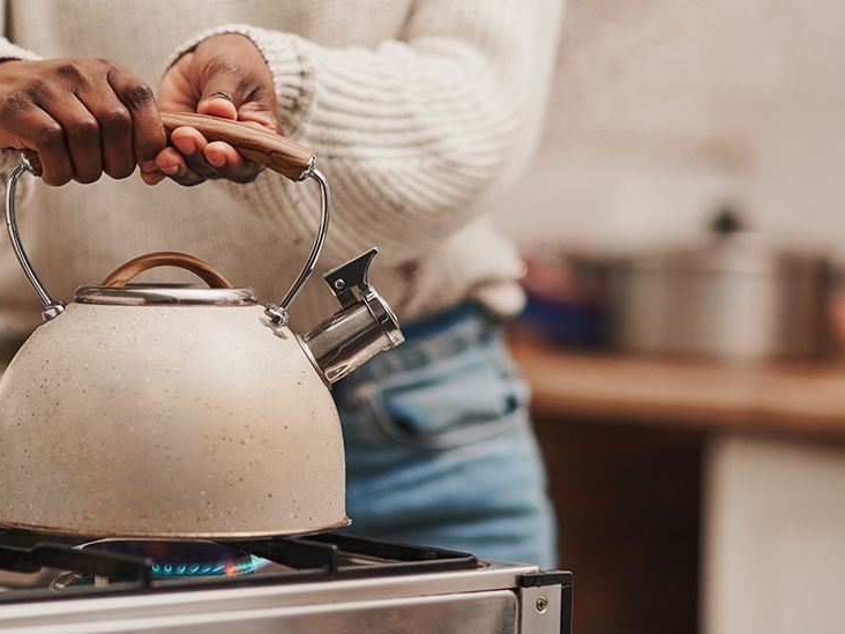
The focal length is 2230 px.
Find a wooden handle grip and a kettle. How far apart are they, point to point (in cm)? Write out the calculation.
Wooden handle grip: pixel (238, 138), depth: about 114.1 cm
Kettle: pixel (181, 394), depth: about 110.4 cm
Offset in the image plane: about 13.3 cm
Depth offset = 114.1 - 110.4 = 3.7 cm
Total distance = sqrt(offset in the image plane^2 + depth offset^2) = sqrt(13.3^2 + 3.7^2) = 13.8 cm
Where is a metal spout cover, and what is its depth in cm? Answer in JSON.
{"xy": [352, 322], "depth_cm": 119.8}
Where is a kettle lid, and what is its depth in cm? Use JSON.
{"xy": [164, 296], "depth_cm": 113.5}
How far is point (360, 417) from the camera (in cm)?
160.1
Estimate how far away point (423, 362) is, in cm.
162.4
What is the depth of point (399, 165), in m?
1.368
